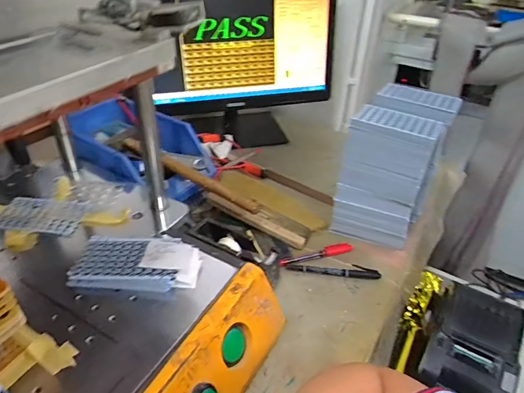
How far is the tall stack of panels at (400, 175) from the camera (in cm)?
63.5
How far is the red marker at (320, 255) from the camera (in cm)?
62.4
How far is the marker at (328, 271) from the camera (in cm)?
60.2
